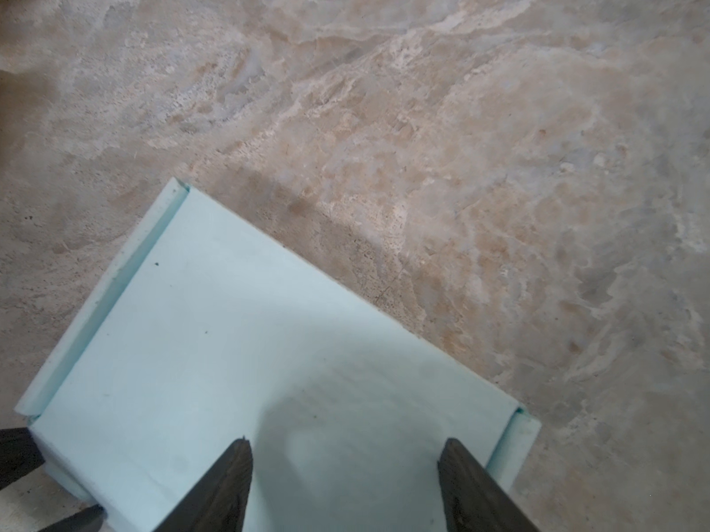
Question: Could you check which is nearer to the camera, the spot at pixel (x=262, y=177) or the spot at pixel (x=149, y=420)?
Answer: the spot at pixel (x=149, y=420)

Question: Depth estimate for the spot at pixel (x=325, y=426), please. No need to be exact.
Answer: 4 inches

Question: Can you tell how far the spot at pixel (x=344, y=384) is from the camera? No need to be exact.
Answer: 4 inches

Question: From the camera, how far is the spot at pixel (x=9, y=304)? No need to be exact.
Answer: 6 inches

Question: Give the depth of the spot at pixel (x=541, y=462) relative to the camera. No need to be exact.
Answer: 5 inches

